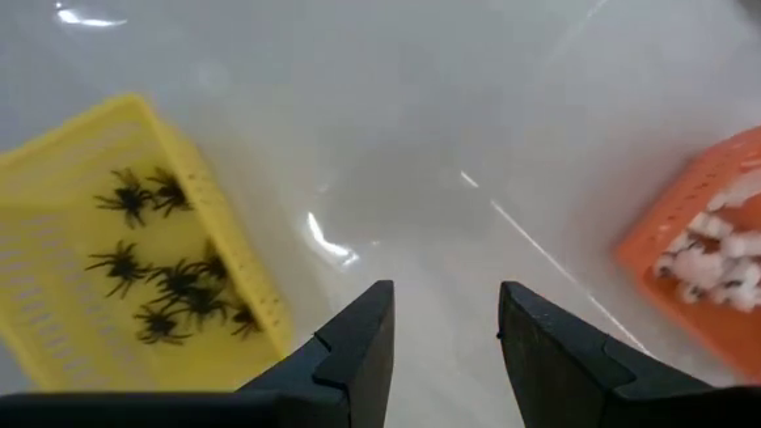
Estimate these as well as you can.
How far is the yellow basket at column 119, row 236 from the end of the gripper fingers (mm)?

226mm

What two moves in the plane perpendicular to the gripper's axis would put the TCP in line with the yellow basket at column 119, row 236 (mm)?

181mm left, 31mm down

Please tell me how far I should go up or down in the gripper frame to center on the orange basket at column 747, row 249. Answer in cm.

3.8cm down

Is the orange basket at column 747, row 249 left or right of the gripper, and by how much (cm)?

18.0cm right

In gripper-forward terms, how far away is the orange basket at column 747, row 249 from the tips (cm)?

13.0cm

